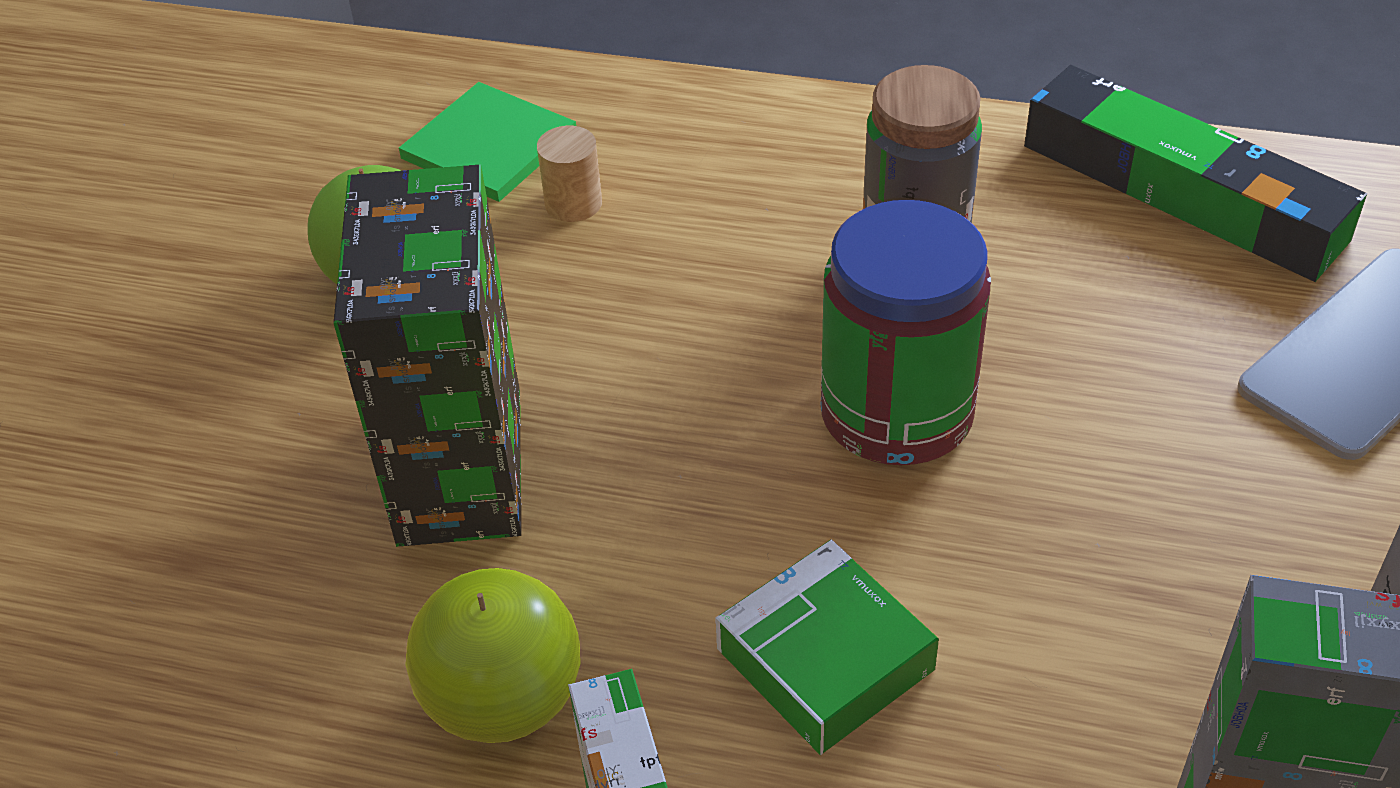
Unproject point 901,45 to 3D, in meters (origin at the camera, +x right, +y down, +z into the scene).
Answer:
(0.319, -0.551, 2.634)

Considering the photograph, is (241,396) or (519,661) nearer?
(519,661)

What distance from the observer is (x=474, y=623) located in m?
0.730

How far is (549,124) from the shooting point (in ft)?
3.503

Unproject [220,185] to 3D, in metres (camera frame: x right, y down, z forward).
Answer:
(-0.303, -0.132, 1.053)

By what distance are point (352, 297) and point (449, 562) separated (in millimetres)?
167

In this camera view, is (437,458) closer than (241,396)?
Yes

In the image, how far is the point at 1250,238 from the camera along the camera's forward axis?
0.969 meters

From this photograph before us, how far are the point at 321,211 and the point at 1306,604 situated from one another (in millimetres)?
577

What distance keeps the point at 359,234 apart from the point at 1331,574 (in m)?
0.498

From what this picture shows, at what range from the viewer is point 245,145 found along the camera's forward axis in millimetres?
1079

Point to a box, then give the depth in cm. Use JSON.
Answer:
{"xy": [826, 645], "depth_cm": 76.9}

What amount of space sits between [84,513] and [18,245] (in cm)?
23.2

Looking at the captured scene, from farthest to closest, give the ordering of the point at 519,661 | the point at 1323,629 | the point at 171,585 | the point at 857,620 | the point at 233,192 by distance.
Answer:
1. the point at 233,192
2. the point at 171,585
3. the point at 857,620
4. the point at 519,661
5. the point at 1323,629

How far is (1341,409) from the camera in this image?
0.880m

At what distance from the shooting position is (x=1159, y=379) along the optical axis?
0.911 metres

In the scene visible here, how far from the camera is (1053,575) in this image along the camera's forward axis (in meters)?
0.825

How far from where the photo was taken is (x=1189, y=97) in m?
2.518
